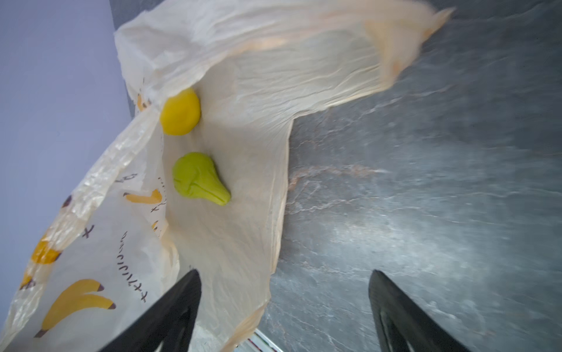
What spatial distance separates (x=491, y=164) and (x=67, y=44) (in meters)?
0.729

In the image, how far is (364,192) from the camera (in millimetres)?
185

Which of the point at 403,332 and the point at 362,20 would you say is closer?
the point at 403,332

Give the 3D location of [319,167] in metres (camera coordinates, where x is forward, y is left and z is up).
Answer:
(0.208, -0.037, 0.003)

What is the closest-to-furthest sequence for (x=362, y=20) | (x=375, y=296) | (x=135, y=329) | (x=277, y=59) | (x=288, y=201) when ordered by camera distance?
(x=135, y=329) → (x=375, y=296) → (x=362, y=20) → (x=277, y=59) → (x=288, y=201)

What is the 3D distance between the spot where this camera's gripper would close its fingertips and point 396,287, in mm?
49

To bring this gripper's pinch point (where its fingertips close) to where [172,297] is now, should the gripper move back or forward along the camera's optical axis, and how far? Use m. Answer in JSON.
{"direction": "back", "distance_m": 0.020}

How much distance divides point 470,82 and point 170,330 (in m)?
0.206

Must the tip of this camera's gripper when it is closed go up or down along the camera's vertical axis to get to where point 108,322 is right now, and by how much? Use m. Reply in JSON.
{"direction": "down", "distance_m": 0.081}

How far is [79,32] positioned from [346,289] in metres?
0.705

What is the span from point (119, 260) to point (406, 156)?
0.288 m

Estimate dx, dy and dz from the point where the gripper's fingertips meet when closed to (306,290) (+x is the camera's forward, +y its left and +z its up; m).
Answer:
(0.161, -0.030, -0.096)

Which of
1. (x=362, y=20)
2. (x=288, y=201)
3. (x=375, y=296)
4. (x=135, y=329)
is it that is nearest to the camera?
(x=135, y=329)

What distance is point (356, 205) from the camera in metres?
0.192

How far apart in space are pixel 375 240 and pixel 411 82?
13.1cm

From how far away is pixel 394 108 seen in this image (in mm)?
158

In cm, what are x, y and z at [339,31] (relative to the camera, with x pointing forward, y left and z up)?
(16.9, -4.7, 11.1)

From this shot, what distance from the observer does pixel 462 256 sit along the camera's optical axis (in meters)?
0.150

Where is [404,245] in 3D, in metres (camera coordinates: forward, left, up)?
(0.174, -0.106, -0.062)

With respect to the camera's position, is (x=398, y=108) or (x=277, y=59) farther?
(x=277, y=59)

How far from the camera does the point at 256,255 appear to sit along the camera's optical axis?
0.302 meters

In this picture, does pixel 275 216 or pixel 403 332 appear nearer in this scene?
pixel 403 332

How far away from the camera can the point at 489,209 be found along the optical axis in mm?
136

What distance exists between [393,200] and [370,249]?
0.054 m

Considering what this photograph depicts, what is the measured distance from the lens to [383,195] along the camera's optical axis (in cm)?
17.6

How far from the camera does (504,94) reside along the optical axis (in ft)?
0.398

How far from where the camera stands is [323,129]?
0.642 ft
